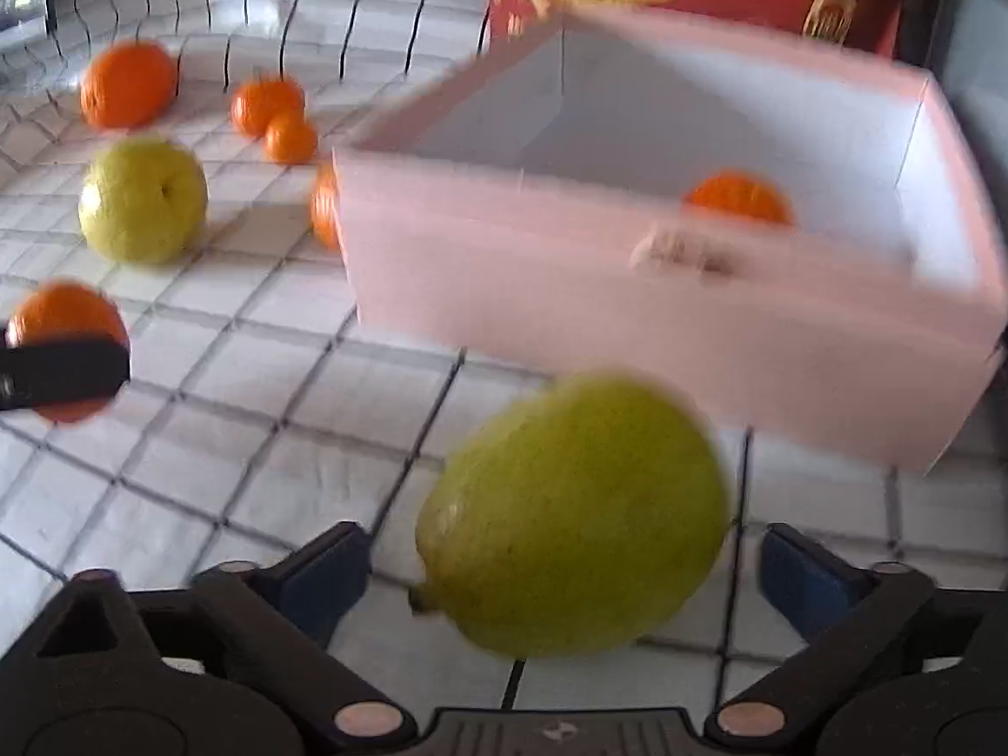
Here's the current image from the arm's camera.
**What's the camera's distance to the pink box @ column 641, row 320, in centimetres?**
About 17.7 centimetres from the camera.

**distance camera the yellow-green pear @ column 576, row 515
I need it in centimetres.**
I'd estimate 10.5 centimetres.

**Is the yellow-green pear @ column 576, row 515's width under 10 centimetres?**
Yes.

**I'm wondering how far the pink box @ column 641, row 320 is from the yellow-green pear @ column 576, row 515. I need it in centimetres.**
approx 8.4 centimetres

